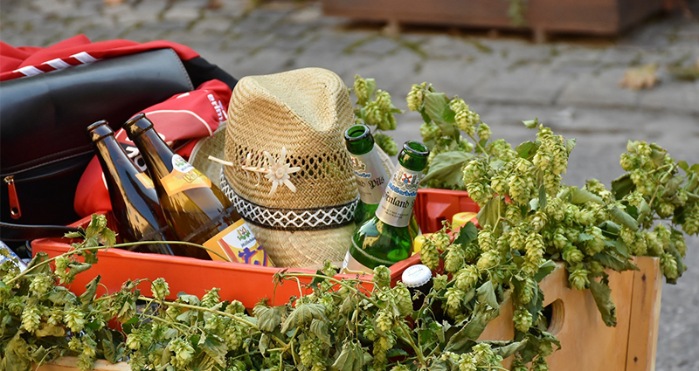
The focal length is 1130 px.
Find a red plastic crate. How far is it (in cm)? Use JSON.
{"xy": [194, 272], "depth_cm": 109.3}
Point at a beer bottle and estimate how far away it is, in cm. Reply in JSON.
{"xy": [194, 201], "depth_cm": 123.2}
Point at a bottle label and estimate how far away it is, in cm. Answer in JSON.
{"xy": [238, 245], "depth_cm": 117.4}
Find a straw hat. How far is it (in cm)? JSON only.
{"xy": [293, 164], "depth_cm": 119.9}
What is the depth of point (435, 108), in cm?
128.6
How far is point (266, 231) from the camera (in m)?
1.230
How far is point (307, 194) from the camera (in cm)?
120.8
